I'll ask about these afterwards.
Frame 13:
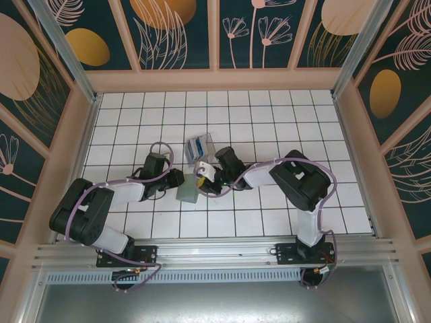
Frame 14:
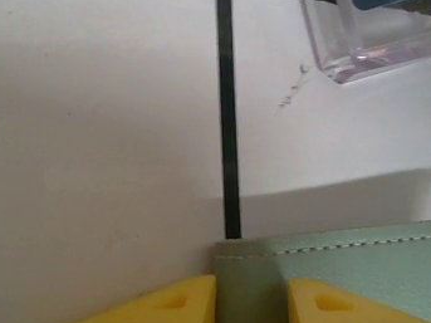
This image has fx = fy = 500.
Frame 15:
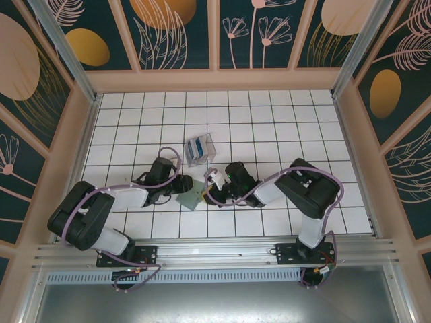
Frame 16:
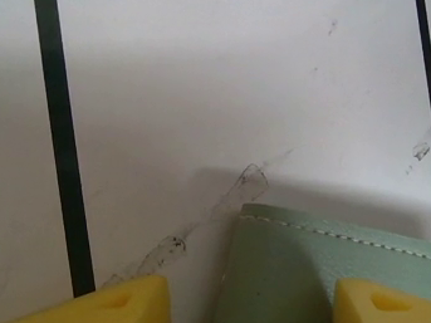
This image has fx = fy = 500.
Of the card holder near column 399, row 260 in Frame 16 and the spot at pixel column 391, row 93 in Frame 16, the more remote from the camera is the spot at pixel column 391, row 93 in Frame 16.
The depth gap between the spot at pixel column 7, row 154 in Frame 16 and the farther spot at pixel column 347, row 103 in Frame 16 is 0.034 m.
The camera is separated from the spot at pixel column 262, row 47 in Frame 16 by 0.109 m.
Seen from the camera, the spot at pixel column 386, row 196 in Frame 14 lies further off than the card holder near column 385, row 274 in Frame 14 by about 0.022 m.
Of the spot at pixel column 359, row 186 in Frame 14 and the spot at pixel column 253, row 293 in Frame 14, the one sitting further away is the spot at pixel column 359, row 186 in Frame 14.
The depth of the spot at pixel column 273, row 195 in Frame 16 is 0.111 m.
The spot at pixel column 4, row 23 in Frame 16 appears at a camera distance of 0.086 m.
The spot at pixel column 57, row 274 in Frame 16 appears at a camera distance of 0.090 m.
